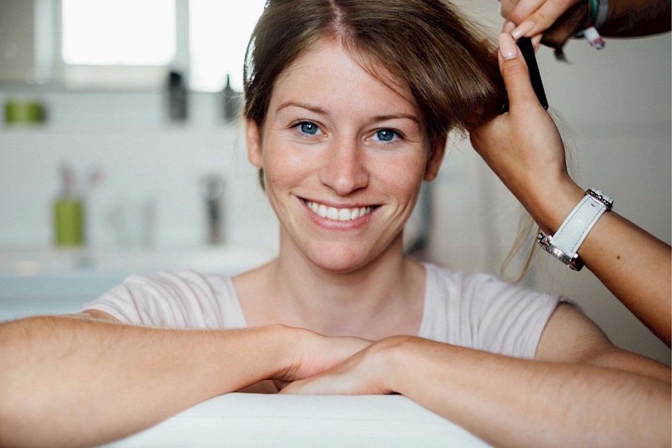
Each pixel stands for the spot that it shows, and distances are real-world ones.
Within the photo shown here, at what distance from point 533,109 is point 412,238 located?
4.52ft

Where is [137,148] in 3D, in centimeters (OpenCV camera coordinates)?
(-79, -30, 251)

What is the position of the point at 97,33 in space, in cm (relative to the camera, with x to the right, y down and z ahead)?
(-95, -76, 251)

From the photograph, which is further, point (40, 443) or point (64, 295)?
point (64, 295)

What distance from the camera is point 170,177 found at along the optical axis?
254 centimetres

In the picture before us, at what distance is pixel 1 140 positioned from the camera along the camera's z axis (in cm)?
247

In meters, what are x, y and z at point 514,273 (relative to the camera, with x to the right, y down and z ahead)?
(0.68, 0.19, 2.39)

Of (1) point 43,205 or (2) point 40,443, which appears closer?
(2) point 40,443

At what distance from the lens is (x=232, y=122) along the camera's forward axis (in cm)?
250

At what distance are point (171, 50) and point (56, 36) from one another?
0.45 metres

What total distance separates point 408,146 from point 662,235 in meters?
1.55

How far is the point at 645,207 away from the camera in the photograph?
232cm

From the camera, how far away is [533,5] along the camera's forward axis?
106cm

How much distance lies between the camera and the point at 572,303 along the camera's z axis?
1220mm

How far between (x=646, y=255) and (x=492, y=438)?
342 mm

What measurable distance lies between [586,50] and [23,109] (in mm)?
2224

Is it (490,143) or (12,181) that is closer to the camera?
(490,143)

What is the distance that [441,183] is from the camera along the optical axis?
236cm

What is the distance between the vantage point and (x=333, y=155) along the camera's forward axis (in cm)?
112

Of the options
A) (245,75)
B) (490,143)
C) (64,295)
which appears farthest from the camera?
(64,295)

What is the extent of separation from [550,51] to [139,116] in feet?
5.37

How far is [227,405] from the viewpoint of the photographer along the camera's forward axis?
770 millimetres

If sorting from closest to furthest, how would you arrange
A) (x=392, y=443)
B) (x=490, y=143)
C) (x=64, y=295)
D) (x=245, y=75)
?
(x=392, y=443), (x=490, y=143), (x=245, y=75), (x=64, y=295)
